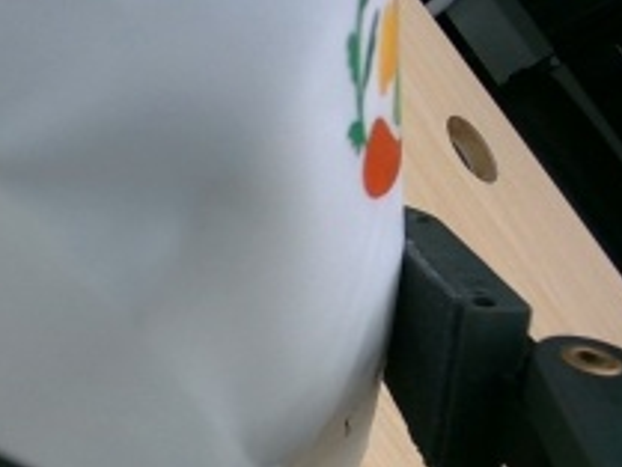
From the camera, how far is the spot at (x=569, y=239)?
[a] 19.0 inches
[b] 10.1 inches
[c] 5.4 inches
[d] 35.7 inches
a
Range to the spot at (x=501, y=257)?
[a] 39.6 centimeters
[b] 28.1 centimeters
a
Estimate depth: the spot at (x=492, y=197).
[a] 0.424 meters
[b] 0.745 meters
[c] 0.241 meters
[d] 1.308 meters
a
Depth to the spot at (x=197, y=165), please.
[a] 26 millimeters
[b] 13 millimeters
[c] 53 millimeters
c
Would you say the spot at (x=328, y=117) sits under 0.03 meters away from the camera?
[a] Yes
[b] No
b
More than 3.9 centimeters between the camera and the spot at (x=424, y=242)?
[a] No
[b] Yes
b
